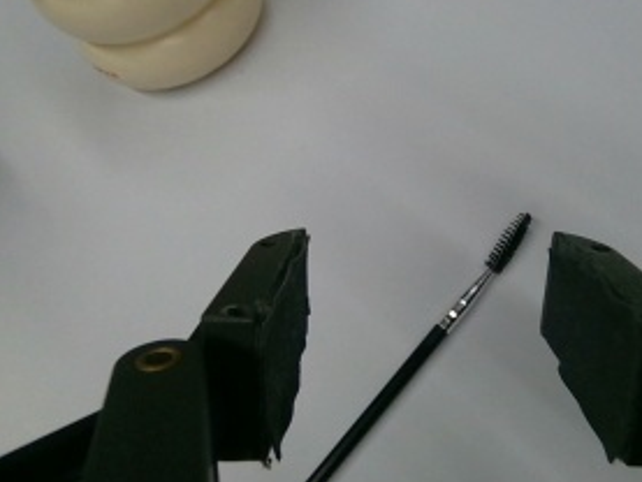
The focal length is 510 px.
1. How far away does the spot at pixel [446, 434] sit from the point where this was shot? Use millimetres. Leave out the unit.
172
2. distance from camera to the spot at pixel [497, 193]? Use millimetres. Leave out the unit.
199
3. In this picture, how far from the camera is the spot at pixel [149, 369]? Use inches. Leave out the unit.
2.7
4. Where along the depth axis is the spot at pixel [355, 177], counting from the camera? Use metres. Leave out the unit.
0.223
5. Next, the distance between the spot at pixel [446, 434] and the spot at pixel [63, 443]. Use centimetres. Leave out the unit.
13.6
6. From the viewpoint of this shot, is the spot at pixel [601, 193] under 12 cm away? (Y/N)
N
